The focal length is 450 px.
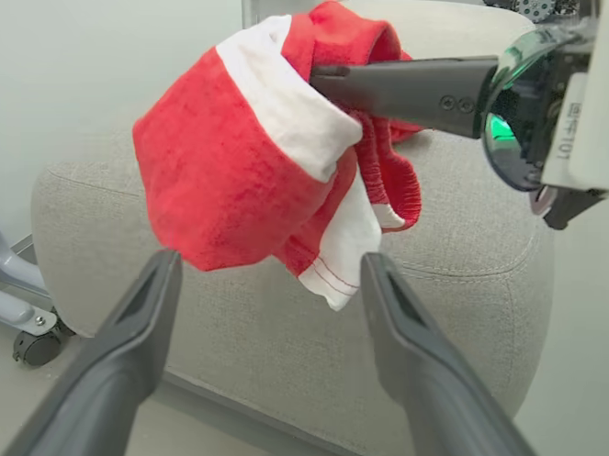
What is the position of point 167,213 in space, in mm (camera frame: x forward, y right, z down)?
(187, -58, -7)

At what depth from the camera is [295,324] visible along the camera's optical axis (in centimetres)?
38.3

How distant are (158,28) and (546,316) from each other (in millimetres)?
960

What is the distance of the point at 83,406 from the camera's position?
62mm

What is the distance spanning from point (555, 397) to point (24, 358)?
30.08 inches

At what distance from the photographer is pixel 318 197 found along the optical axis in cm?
17.0

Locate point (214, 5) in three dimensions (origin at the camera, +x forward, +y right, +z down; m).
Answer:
(1.191, -0.237, -0.596)

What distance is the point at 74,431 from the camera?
0.058 m

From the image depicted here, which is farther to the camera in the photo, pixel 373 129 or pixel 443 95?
pixel 373 129

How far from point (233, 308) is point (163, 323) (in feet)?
1.058

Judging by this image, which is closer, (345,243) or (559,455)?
(345,243)

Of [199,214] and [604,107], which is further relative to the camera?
[199,214]

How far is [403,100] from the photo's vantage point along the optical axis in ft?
0.566

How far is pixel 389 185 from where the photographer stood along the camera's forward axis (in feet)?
0.739

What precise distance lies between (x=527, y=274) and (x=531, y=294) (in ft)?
0.054

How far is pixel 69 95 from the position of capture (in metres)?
0.799

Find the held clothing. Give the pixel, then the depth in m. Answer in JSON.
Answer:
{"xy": [237, 165], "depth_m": 0.165}

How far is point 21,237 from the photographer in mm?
759
